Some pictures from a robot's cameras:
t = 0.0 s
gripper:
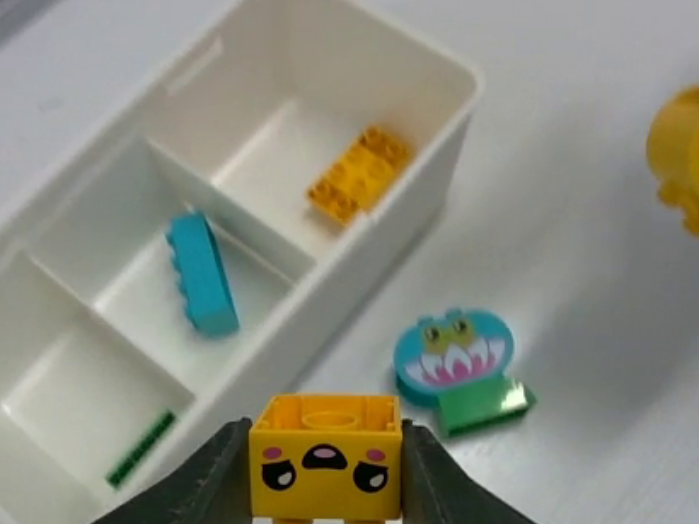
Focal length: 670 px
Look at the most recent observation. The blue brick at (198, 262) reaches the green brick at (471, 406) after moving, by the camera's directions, 144 millimeters to the right, 77 millimeters down and 26 millimeters back.
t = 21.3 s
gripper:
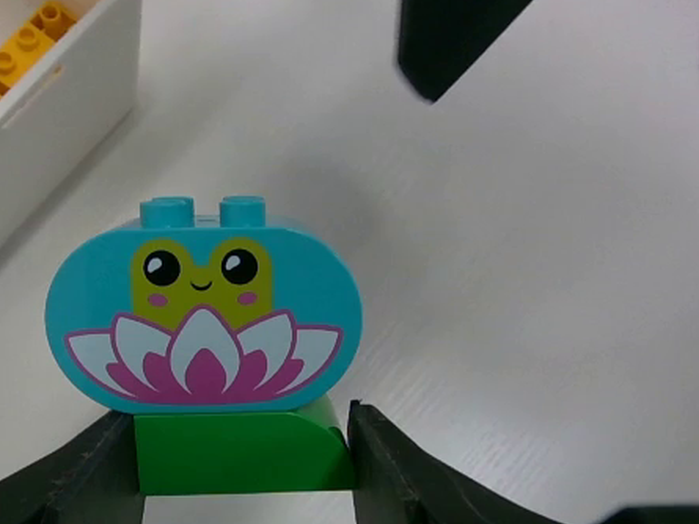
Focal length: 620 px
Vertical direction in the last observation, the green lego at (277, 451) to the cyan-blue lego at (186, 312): up.
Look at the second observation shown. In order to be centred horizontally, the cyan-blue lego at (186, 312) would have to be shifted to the right.
